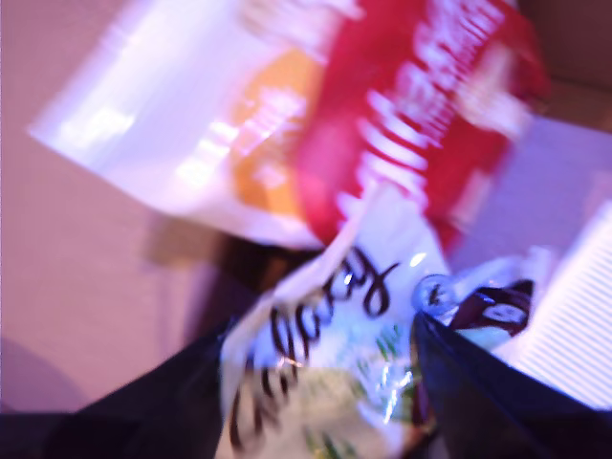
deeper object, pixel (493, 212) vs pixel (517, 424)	Pixel (493, 212).
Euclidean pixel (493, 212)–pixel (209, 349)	0.133 metres.
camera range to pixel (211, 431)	0.107 metres.
